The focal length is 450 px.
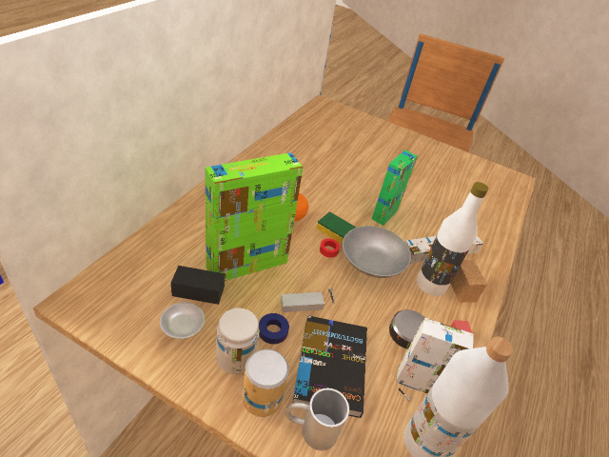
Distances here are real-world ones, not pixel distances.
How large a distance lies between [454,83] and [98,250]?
6.383ft

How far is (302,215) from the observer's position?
117.4 centimetres

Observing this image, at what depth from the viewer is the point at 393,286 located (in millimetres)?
1087

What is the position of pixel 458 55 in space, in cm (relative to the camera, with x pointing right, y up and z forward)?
(75.2, 84.5, 222.2)

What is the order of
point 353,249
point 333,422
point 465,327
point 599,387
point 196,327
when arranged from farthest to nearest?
point 599,387 > point 353,249 > point 465,327 > point 196,327 > point 333,422

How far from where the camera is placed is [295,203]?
37.88 inches

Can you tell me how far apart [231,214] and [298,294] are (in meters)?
0.24

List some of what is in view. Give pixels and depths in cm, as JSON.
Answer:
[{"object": "box", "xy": [250, 213], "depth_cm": 92.0}, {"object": "block", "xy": [302, 302], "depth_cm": 98.4}, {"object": "can", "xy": [404, 327], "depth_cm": 95.9}, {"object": "jar", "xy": [236, 339], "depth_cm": 78.8}]

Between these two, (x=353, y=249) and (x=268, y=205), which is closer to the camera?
(x=268, y=205)

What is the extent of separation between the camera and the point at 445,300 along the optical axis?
1077 mm

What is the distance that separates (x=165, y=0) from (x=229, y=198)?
0.40 m

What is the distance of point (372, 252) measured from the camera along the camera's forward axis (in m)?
1.16

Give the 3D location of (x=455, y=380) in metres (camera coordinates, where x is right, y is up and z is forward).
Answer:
(0.216, -0.217, 0.650)

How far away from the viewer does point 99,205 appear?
3.118 ft

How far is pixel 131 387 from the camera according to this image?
4.693 ft

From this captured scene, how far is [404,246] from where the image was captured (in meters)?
1.14

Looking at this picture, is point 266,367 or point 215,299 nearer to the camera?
point 266,367

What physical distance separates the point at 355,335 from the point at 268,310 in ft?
0.63
